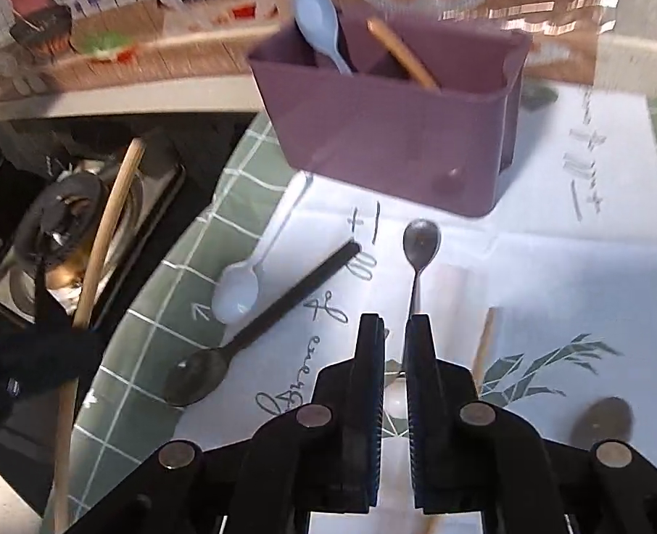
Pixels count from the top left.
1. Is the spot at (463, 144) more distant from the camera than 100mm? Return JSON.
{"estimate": true}
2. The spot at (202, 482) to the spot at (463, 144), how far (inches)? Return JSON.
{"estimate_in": 9.1}
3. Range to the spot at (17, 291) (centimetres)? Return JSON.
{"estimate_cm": 36.7}
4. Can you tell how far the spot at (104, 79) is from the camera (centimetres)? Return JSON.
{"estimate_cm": 57.2}
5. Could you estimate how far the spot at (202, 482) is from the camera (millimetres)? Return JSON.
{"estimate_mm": 71}
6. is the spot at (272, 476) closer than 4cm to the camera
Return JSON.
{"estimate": false}
